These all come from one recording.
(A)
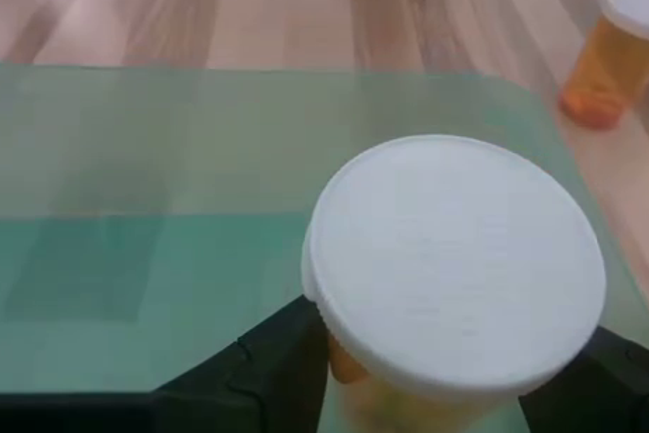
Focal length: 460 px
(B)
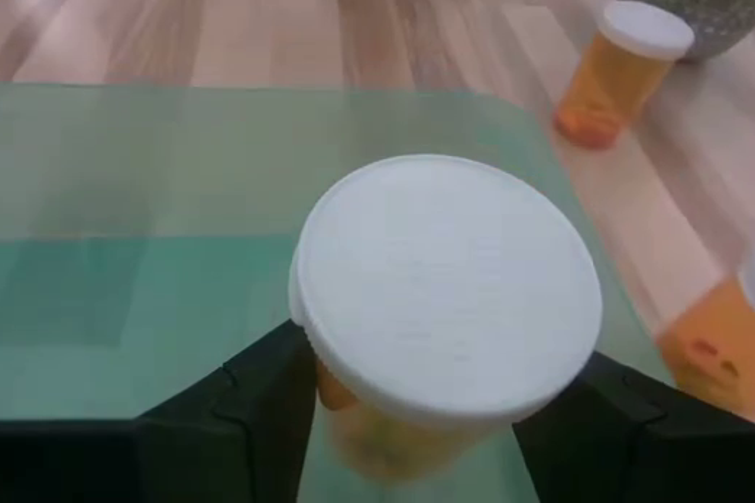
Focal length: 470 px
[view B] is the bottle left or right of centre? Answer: Right
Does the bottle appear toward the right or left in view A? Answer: Right
